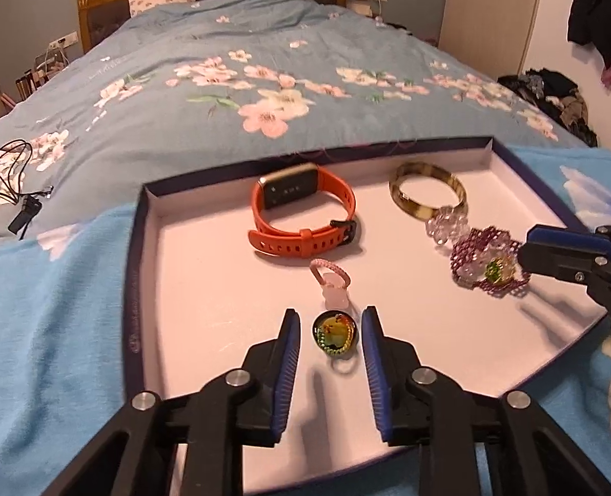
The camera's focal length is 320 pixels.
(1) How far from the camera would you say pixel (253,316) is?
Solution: Measured from the camera, pixel (253,316) is 16.4 centimetres away.
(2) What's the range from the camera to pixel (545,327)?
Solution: The picture puts pixel (545,327) at a depth of 15.1 centimetres.
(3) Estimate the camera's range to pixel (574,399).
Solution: The estimated depth of pixel (574,399) from the camera is 11.7 centimetres.
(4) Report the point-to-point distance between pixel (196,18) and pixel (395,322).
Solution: The estimated distance from pixel (395,322) to pixel (196,18) is 171.5 centimetres.
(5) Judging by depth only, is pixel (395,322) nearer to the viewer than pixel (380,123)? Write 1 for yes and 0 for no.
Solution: 1
